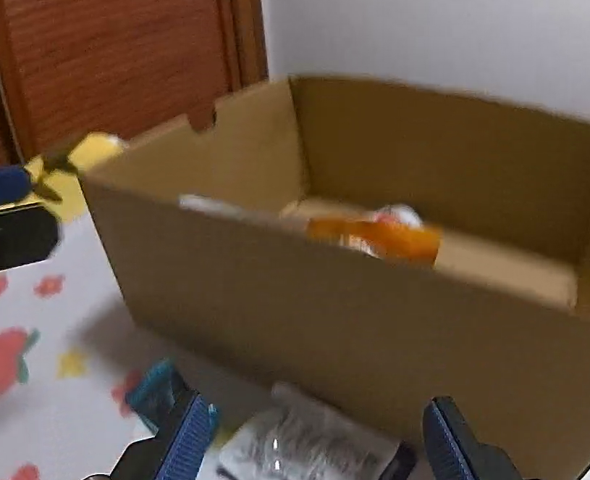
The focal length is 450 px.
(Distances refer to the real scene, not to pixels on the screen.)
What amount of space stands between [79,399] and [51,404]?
0.02 metres

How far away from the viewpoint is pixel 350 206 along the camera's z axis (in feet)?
1.39

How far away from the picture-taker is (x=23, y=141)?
29.33 inches

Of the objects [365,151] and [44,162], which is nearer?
[365,151]

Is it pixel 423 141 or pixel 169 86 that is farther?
pixel 169 86

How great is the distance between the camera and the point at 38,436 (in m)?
0.23

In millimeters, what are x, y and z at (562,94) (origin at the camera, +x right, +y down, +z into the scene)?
(1148, -664, 1621)

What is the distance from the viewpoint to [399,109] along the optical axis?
35.7cm

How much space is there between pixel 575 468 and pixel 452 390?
7.1cm

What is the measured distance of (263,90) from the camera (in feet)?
1.23

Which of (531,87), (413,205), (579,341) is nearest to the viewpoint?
(579,341)

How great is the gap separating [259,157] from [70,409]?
9.85 inches

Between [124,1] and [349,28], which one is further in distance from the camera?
[349,28]

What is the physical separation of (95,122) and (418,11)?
1521 millimetres

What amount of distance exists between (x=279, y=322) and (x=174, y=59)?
1.03m

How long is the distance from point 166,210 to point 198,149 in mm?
134

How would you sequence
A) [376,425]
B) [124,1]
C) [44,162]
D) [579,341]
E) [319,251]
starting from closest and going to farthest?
1. [579,341]
2. [319,251]
3. [376,425]
4. [44,162]
5. [124,1]

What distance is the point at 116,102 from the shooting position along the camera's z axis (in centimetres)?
93.1

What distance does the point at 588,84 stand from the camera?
1.53 meters

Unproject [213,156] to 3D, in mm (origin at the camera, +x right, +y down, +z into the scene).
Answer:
(-63, -65, 338)

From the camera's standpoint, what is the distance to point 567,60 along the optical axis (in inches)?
60.35

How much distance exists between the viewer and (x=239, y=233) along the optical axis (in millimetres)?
181

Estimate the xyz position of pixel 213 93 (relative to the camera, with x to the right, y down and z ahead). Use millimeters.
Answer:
(-233, -417, 1211)
